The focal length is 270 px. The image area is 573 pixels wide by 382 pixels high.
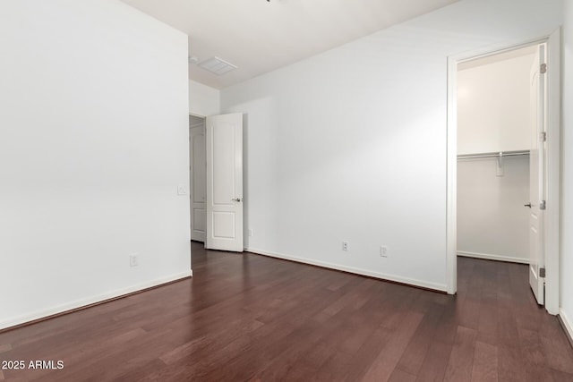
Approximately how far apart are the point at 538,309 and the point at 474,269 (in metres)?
1.23

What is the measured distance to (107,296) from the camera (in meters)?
2.71

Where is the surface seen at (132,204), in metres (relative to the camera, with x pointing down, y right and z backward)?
(0.15, -1.66, -2.91)

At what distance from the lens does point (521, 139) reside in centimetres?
384

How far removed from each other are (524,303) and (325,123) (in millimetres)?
2918

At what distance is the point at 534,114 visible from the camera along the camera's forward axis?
8.89 feet

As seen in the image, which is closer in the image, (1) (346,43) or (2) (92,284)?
(2) (92,284)

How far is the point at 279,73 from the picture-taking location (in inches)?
171

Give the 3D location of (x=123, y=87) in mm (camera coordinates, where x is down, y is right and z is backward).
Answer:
(-1094, -1721, -2828)

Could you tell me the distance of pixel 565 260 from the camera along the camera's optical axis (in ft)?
7.11

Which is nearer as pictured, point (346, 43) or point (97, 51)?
point (97, 51)

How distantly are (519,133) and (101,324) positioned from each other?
5.49 meters

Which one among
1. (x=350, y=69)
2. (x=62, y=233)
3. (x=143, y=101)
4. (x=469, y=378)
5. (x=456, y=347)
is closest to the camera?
(x=469, y=378)

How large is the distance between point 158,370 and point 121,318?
97cm

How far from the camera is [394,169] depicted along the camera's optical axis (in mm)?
3211

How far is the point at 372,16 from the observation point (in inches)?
119

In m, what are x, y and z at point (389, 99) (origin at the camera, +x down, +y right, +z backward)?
(-1.10, 1.25, -3.24)

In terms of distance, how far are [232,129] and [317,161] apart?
1771mm

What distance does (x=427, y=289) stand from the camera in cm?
295

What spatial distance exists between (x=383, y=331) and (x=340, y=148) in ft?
7.54

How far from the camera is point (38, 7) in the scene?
2299mm

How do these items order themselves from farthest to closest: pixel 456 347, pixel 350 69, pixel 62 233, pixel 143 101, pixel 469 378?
1. pixel 350 69
2. pixel 143 101
3. pixel 62 233
4. pixel 456 347
5. pixel 469 378

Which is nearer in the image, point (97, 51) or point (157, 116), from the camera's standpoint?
point (97, 51)
